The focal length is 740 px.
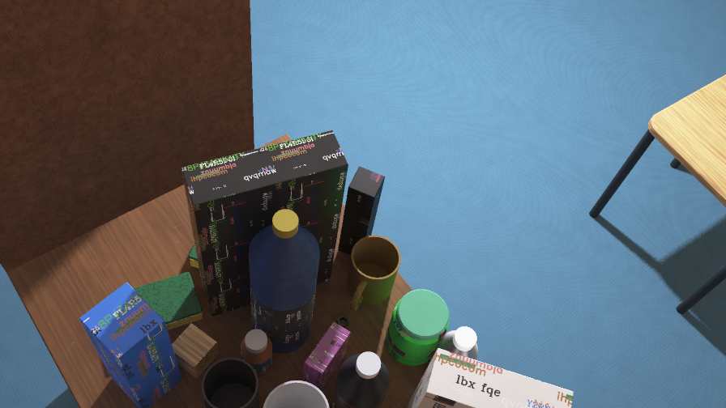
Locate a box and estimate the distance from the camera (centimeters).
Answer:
[251, 204], 88.0 centimeters

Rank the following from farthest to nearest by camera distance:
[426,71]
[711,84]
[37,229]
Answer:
[426,71] → [711,84] → [37,229]

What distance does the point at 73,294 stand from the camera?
1097 mm

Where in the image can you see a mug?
[374,264]

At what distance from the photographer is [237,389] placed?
1.044 meters

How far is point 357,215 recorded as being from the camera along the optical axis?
1.077 meters

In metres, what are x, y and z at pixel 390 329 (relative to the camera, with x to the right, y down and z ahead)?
(0.039, 0.182, 1.062)

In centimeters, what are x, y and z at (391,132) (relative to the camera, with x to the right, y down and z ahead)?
(9.4, -23.4, 240.2)

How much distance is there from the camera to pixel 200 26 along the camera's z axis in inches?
45.69

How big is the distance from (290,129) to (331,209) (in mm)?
1435

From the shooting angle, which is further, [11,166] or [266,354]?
[11,166]

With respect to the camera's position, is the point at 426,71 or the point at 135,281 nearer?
the point at 135,281

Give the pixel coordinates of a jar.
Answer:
(416, 327)

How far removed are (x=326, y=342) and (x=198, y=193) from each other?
0.295 m

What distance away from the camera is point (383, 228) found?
220.5 centimetres

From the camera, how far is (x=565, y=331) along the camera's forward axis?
209.0 centimetres

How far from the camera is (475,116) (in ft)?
8.126

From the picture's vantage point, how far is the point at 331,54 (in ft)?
8.383

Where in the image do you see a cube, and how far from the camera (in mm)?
[194, 350], 1024 mm

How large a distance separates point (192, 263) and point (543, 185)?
149.0 cm

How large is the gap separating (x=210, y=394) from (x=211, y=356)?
56mm
